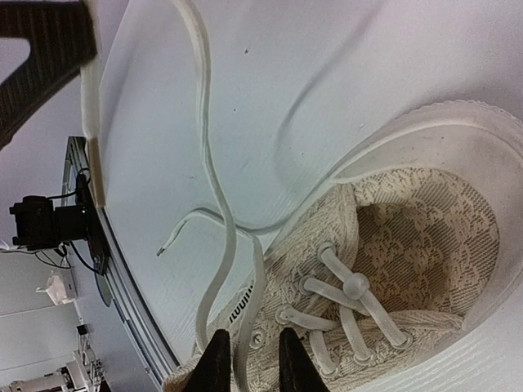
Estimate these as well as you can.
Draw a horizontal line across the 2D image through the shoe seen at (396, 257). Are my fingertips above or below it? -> Below.
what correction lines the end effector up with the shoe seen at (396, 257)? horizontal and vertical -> 0.054 m right and 0.020 m up.
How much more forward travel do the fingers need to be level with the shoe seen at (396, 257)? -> ~0.019 m.
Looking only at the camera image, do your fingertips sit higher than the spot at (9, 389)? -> Yes.
